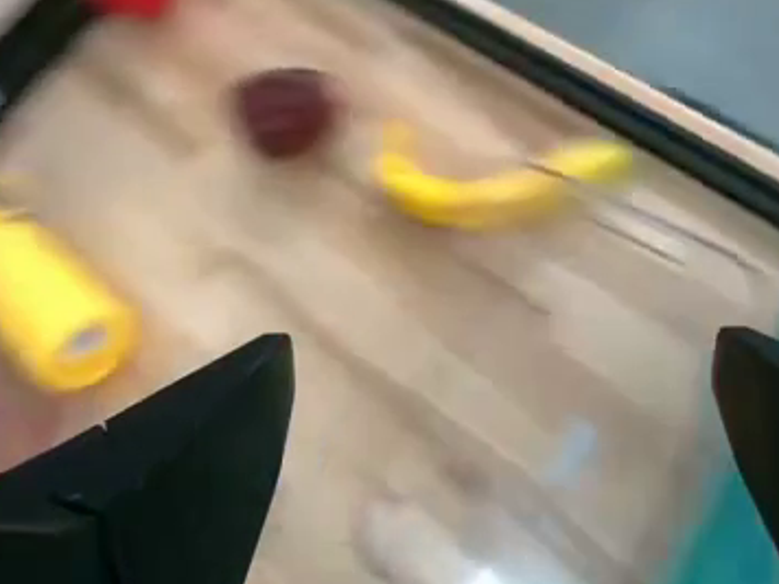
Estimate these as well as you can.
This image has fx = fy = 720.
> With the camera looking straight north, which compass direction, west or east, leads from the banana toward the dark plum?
west
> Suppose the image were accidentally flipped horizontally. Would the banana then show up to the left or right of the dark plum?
left
